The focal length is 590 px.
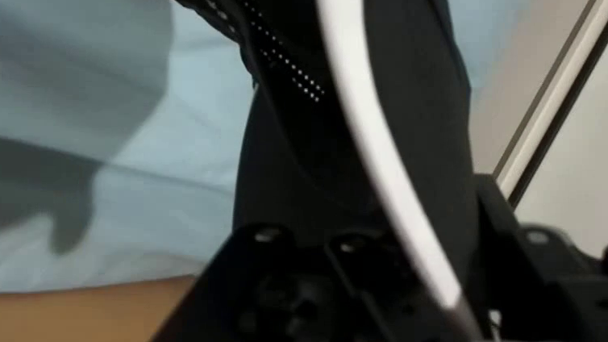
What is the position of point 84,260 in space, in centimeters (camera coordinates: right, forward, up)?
(-14.7, 41.5, -6.0)

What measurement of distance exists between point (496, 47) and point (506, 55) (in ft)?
0.144

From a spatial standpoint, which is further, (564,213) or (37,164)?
(564,213)

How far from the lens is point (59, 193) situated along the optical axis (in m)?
0.387

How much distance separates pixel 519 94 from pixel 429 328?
3.755ft

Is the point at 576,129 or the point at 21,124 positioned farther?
the point at 576,129

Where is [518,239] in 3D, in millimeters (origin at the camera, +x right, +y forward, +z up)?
(47, 128, -15)

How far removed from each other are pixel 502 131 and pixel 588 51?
0.248 meters

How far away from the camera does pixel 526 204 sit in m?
1.218

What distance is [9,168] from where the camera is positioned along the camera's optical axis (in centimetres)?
36.2

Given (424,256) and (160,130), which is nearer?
(424,256)

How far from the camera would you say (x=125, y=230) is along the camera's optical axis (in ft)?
1.414

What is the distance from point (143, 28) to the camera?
1.256 feet

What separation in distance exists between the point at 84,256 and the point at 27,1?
17.1 cm

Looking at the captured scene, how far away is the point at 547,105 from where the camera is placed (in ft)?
3.889

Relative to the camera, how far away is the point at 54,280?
40.5cm

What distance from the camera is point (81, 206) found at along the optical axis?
40.1 cm
